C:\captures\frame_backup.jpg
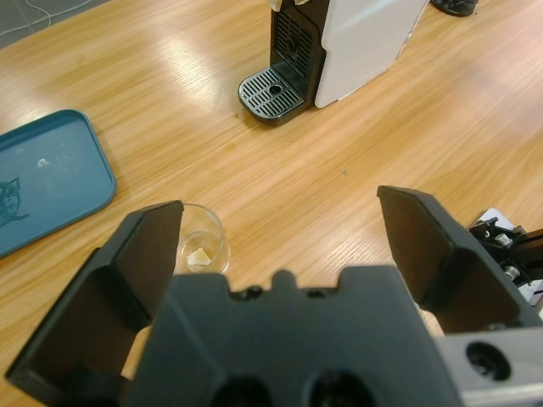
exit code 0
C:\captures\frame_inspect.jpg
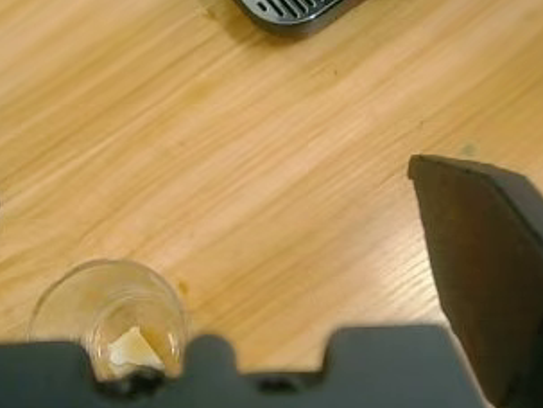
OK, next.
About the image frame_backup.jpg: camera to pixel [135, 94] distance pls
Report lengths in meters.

0.381 m

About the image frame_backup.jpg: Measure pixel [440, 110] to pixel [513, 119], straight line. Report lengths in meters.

0.135 m

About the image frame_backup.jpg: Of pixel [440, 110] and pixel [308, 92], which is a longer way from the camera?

pixel [440, 110]

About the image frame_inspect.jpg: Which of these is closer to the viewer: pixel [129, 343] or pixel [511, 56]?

pixel [129, 343]

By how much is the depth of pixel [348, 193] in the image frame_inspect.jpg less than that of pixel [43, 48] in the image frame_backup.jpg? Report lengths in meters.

0.068 m

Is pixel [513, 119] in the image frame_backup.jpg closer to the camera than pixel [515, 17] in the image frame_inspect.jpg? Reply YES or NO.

NO

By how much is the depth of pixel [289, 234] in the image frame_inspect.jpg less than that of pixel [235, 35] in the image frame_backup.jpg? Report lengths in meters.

0.117 m

